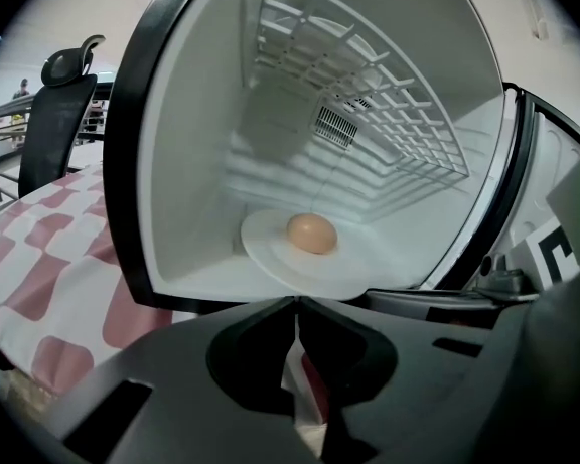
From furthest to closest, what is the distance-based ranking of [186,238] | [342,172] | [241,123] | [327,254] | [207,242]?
[342,172] → [241,123] → [327,254] → [207,242] → [186,238]

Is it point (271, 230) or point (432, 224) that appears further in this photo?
point (432, 224)

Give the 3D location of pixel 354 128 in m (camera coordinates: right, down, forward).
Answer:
(0.127, -0.204, 0.246)

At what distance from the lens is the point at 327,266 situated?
0.151m

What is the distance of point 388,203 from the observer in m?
0.310

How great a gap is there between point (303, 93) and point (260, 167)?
14.8cm

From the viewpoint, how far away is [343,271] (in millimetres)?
151

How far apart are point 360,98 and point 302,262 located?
8.69 inches

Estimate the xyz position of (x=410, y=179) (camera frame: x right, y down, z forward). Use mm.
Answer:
(257, -110, 260)

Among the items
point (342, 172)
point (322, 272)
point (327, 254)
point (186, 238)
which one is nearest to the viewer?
point (186, 238)

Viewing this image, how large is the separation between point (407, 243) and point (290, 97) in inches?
13.53

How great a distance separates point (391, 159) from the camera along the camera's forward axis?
296 millimetres

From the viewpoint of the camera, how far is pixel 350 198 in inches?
13.03

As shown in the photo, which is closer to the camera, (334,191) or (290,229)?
(290,229)

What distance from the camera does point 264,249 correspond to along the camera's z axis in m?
0.145

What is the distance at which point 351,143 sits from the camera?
0.262m

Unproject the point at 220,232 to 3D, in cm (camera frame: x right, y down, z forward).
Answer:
(-6.7, 0.0, 13.9)

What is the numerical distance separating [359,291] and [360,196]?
0.265 m

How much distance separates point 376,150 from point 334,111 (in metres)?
0.130

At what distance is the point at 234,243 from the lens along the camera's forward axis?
13.8 centimetres

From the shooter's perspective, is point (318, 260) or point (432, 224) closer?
point (318, 260)

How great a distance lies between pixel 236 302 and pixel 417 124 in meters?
0.284

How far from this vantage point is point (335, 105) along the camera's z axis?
19.8cm
